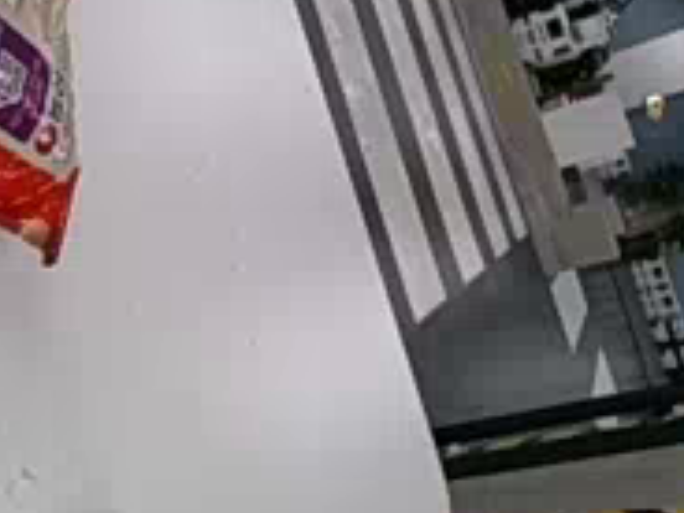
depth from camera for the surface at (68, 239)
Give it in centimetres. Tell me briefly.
The distance between the lens and the surface at (68, 239) is 28.7 centimetres.
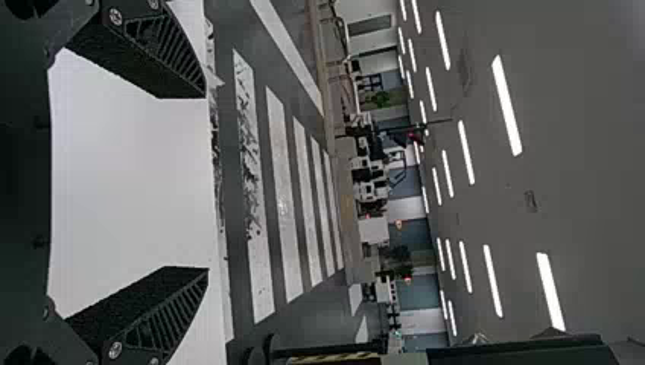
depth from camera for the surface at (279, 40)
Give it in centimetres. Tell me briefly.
The distance between the lens and the surface at (279, 40) is 439.8 centimetres.
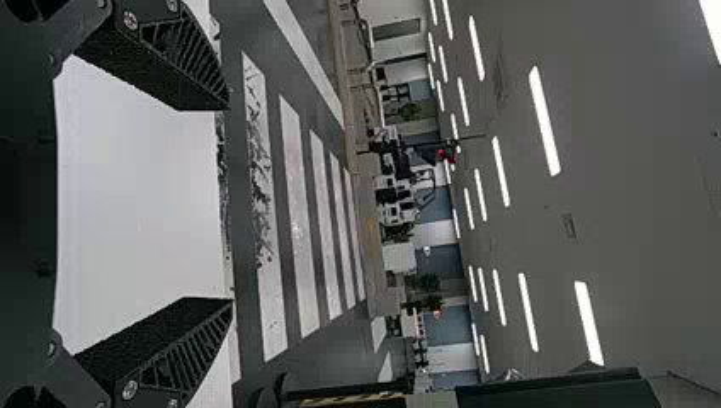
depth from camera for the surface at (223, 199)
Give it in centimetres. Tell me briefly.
The distance between the lens and the surface at (223, 199) is 223.6 centimetres.
